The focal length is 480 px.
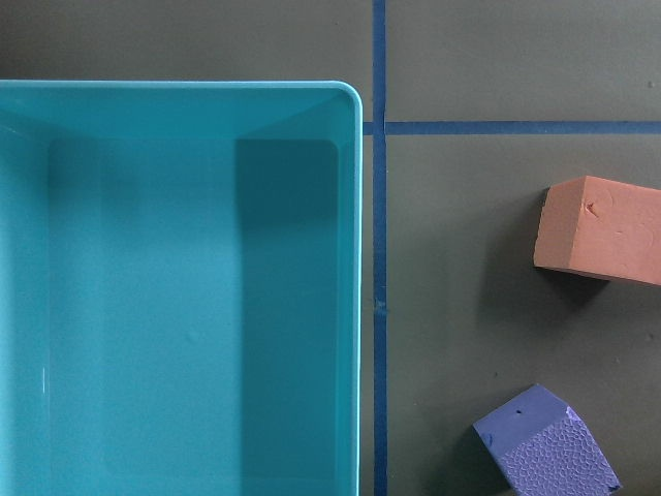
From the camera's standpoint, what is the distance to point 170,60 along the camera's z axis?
362 millimetres

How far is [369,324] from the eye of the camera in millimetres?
367

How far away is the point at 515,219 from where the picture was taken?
0.36 m

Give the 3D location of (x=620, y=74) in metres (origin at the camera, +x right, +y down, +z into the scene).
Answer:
(0.219, -0.134, 0.363)

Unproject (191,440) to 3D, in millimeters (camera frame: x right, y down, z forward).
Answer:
(-106, 145, 366)

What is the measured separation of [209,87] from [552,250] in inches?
9.85

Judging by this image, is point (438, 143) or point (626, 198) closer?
point (626, 198)

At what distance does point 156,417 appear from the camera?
0.37 metres

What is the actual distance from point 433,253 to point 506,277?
0.06 metres

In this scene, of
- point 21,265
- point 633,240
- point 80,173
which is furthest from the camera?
point 80,173

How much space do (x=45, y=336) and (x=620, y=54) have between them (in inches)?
19.10

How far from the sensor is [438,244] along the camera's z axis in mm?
366

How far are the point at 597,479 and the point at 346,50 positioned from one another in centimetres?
34.5

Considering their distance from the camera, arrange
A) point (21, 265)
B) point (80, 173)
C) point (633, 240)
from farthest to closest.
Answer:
1. point (80, 173)
2. point (21, 265)
3. point (633, 240)

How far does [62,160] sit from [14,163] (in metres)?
0.04

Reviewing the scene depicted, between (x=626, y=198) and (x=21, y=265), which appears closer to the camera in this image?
(x=626, y=198)

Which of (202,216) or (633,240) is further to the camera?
(202,216)

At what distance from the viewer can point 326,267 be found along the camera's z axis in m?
0.36

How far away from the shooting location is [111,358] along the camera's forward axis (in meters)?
0.36

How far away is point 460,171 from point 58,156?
30.4 centimetres

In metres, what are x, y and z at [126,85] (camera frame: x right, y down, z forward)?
(-0.112, -0.091, 0.262)

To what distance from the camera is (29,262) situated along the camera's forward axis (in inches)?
13.66

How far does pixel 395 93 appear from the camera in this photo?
363 mm
